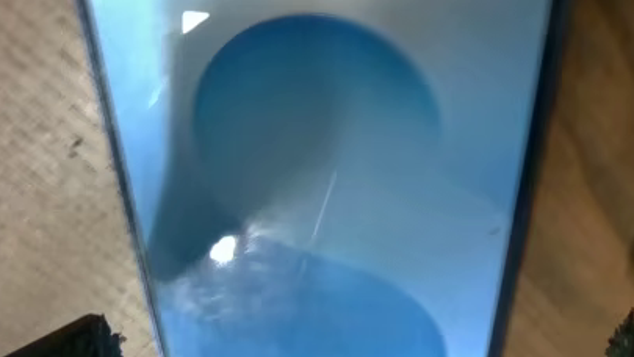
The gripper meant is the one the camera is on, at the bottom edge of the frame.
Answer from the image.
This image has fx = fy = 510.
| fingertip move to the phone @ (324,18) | Left 1 cm; up 6 cm; forward 1 cm |
